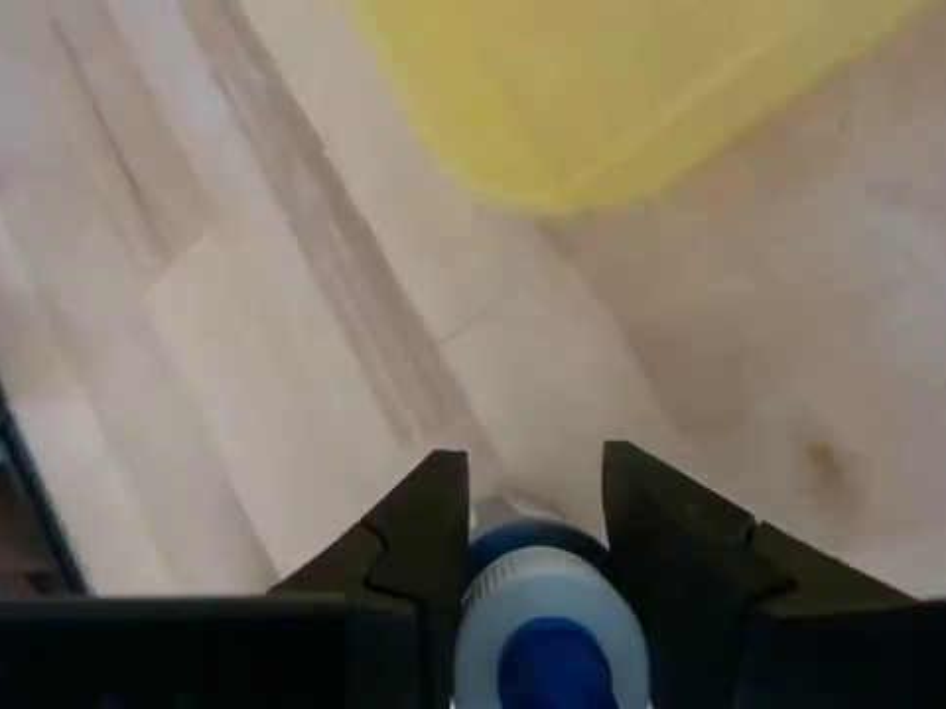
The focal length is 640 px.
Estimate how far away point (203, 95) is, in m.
0.216
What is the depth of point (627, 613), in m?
0.076
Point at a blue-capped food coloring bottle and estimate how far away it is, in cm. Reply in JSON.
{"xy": [544, 629], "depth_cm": 7.1}
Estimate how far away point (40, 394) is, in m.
0.257
